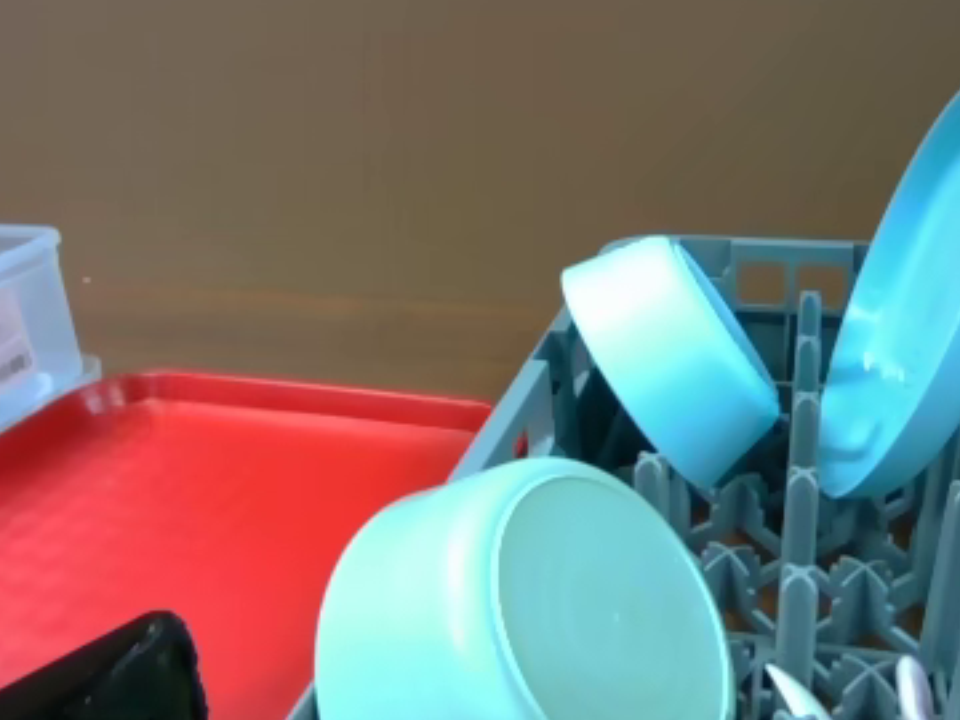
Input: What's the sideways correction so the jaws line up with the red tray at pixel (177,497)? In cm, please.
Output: left: 22.6
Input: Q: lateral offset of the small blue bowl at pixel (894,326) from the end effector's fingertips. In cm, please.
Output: right: 13.8
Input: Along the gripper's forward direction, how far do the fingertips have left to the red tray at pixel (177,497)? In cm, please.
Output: 29.8
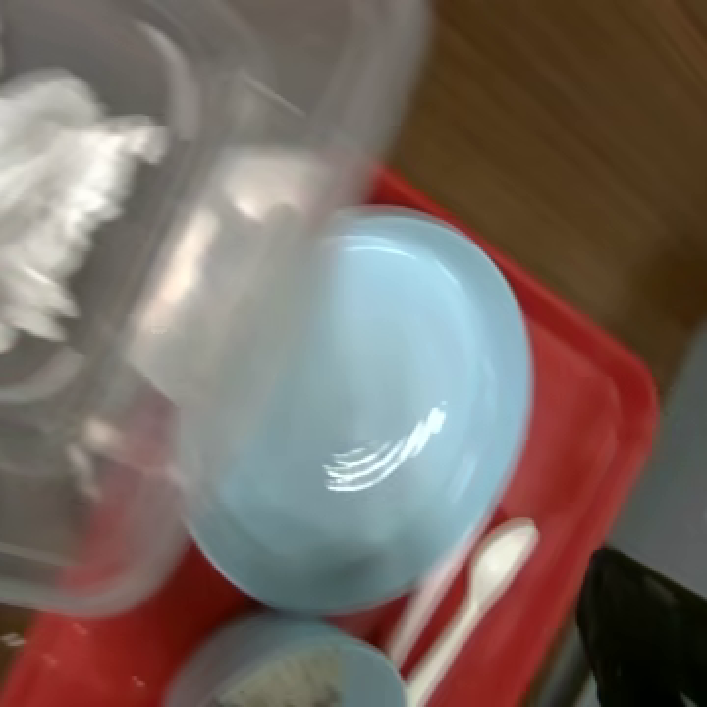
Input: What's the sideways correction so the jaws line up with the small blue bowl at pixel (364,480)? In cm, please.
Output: right: 4.3
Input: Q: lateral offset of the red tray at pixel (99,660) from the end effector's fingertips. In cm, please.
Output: left: 7.7
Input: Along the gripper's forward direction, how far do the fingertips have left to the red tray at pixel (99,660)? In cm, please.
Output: 11.8
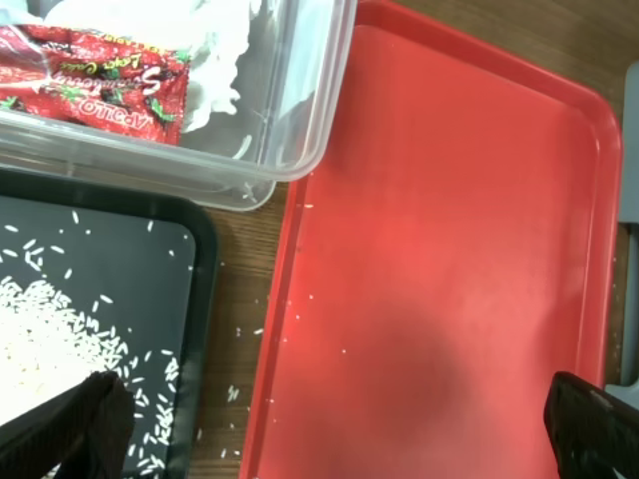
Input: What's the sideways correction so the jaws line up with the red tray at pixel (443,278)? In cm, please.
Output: right: 8.0
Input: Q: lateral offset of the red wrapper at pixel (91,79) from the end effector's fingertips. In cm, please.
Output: left: 12.6
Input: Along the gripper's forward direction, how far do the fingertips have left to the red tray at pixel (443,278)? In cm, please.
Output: 21.5
